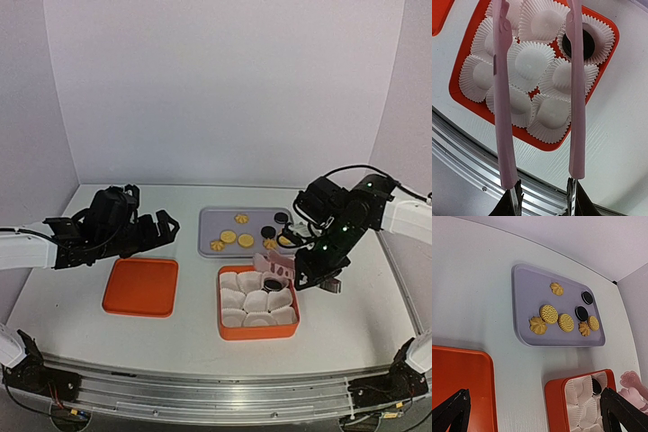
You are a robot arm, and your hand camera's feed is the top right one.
[request] Report the distance the orange box at (548,146) lies ahead of the fingertips along the gripper's heading.
[reply] approximately 0.099 metres
